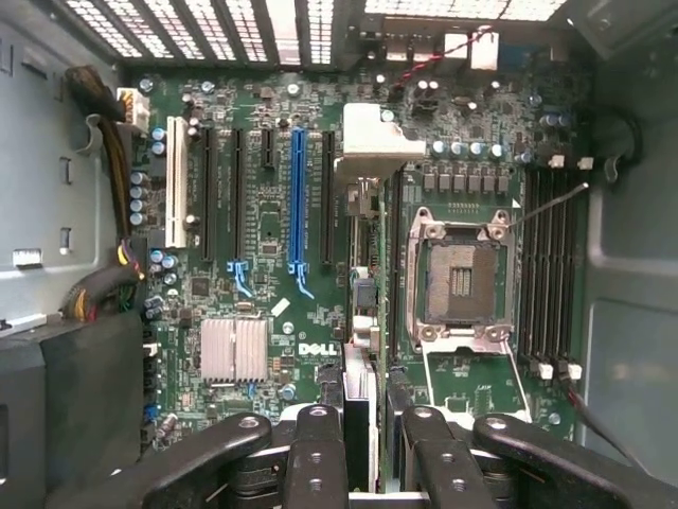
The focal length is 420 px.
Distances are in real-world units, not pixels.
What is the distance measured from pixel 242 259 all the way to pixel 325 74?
139 millimetres

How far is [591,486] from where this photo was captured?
80 mm

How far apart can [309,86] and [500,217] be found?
0.162 metres

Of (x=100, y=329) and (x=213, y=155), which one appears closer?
(x=100, y=329)

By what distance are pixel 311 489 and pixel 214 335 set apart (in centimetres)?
22.3

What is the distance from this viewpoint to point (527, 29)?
261 mm

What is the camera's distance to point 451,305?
293 millimetres

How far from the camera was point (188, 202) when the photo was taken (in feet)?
0.934

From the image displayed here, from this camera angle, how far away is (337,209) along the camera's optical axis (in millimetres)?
289

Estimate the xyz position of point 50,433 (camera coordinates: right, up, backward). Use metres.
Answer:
(-0.125, -0.075, -0.179)

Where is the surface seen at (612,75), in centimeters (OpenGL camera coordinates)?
(18.3, 12.3, -27.5)

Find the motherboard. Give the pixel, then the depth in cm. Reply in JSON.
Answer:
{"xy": [265, 211], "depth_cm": 28.8}

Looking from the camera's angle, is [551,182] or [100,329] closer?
[100,329]

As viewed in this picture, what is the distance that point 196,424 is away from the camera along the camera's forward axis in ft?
0.957

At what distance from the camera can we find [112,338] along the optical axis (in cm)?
23.0

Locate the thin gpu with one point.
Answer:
(358,420)

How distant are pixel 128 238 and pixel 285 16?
0.165 m

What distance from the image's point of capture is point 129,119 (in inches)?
10.19

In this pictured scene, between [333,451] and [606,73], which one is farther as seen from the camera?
[606,73]
